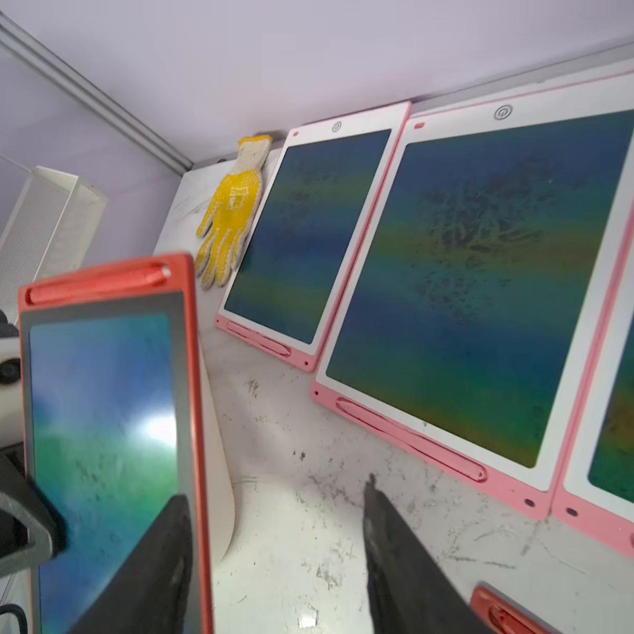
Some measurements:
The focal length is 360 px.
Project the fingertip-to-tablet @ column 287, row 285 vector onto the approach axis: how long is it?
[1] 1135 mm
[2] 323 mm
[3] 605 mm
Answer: 2
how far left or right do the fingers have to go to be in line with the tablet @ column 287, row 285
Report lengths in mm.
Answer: 15 mm right.
